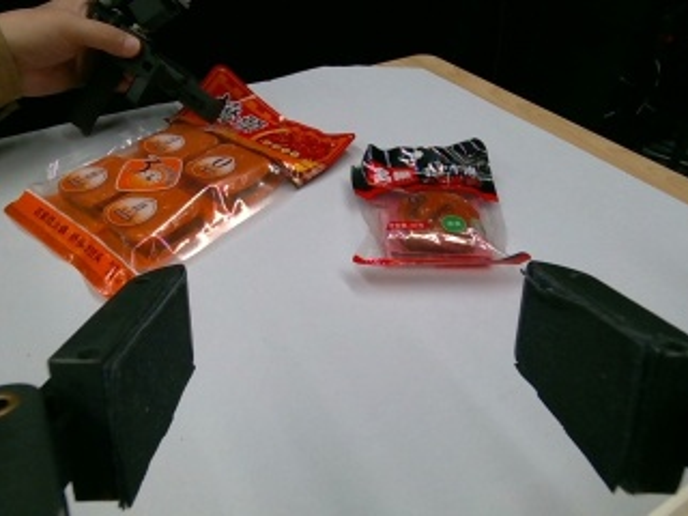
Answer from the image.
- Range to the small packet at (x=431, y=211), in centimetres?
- 34.4 centimetres.
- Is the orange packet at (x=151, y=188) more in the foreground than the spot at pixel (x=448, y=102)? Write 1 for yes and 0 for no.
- 1
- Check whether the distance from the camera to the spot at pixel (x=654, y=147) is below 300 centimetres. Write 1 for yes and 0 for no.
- 1
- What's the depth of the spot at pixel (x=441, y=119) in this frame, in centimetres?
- 49.6 centimetres.
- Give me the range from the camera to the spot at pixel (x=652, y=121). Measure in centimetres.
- 173.4 centimetres.
